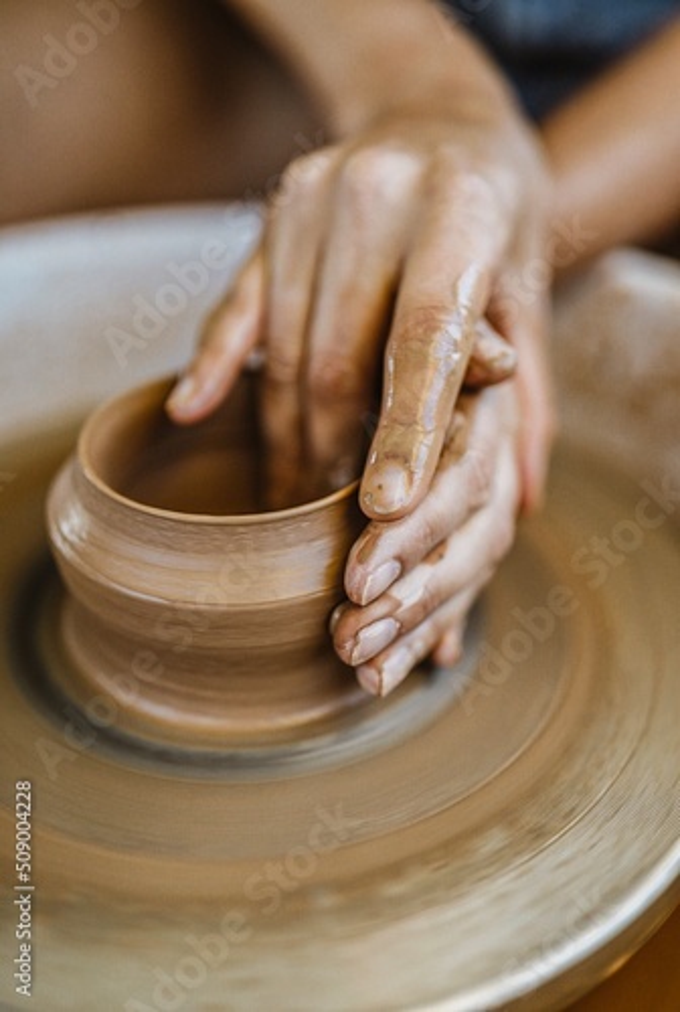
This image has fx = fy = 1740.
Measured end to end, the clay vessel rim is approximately 9 cm.
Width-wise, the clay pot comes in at 11 cm.
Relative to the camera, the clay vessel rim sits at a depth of 56 cm.
